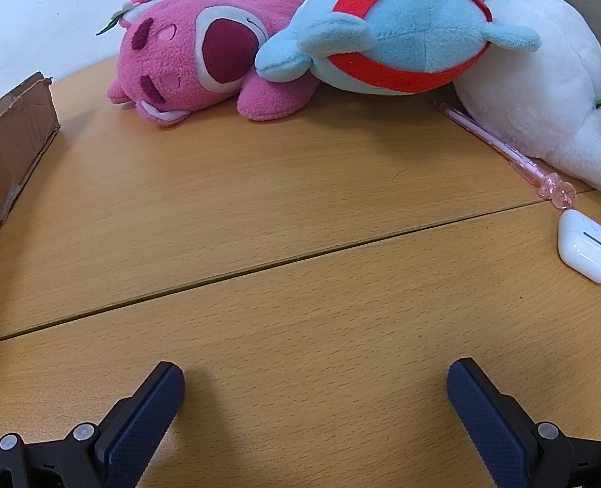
[INFO] depth to pixel 116,119: 26.7 centimetres
[INFO] depth to pixel 295,263: 14.2 centimetres
[INFO] depth to pixel 381,382: 10.6 centimetres
[INFO] depth to pixel 484,117: 19.0 centimetres
